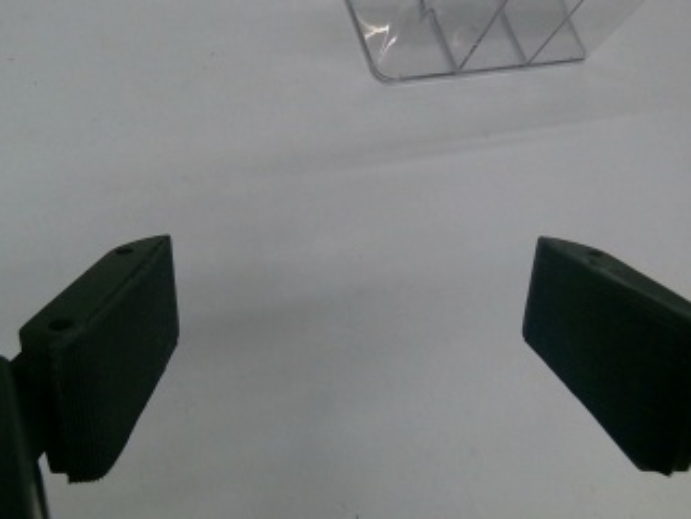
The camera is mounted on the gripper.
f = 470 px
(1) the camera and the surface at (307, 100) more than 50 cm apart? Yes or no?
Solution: No
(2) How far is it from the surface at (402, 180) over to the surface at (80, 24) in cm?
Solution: 15.5 cm
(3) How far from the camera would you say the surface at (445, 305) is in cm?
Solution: 19.6 cm
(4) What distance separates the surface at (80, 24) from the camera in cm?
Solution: 19.5 cm
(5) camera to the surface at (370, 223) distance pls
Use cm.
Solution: 19.9 cm
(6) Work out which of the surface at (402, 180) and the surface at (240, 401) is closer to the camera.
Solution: The surface at (240, 401)
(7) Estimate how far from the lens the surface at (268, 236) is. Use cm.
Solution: 18.7 cm
